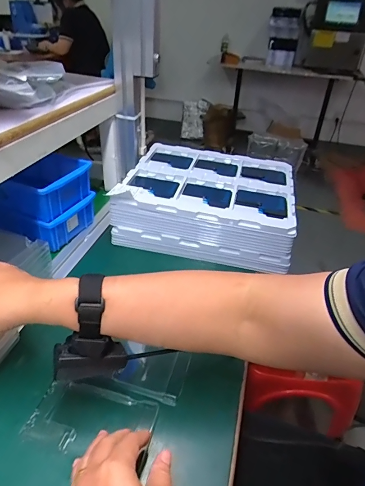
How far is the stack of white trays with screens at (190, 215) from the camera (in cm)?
70.1
